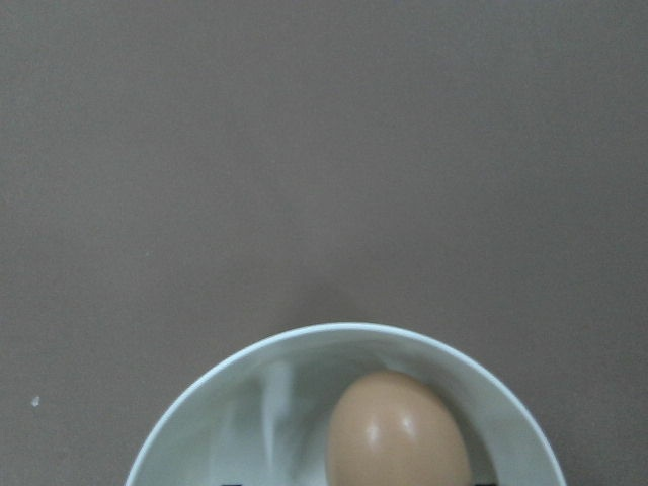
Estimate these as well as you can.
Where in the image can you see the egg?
(398,430)

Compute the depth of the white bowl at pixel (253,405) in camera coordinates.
Roughly 6.3 in

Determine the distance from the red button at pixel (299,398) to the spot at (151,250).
Not visible

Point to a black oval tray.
Not in frame

